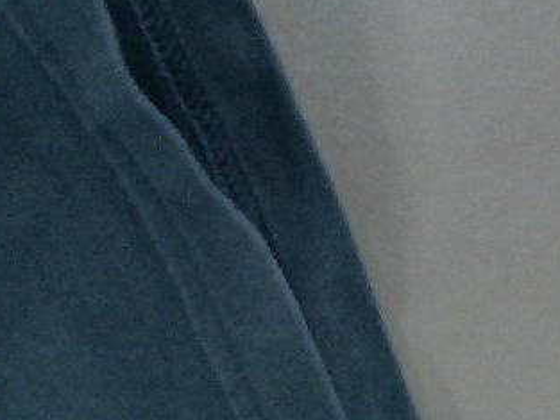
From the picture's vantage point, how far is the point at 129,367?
0.161m

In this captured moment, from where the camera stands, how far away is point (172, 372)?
6.34 inches

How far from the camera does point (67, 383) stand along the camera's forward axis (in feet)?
0.533

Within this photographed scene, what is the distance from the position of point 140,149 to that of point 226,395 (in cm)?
5.1

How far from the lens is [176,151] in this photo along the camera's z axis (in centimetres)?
15.3

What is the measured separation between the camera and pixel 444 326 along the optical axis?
6.50 inches

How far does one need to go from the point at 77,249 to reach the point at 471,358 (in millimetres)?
81

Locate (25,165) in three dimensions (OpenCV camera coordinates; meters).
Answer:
(-0.049, -0.009, 0.158)

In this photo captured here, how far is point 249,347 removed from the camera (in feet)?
0.522

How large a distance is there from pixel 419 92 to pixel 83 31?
0.064 meters

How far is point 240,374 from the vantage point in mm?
160

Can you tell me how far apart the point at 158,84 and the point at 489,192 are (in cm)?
6.7

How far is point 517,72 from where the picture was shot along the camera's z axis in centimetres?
15.8

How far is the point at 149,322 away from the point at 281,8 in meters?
0.066

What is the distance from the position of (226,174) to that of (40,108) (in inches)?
1.45

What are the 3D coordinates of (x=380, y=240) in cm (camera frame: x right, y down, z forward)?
(2.0, 0.6, 16.4)

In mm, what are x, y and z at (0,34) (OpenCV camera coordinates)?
(-51, -32, 152)

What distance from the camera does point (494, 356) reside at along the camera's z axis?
165 mm
